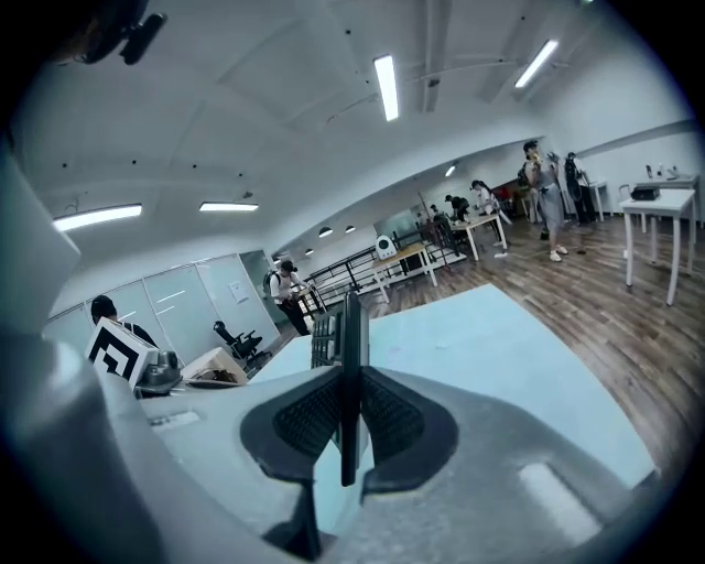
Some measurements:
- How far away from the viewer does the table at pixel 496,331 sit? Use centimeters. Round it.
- around 40 cm
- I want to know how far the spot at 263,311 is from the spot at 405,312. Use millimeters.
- around 3939 mm
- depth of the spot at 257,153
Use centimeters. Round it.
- around 238 cm
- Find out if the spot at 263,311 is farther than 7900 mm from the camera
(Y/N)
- N
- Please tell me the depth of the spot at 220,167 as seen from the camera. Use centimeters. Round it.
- around 218 cm
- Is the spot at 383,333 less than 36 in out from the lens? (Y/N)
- Y
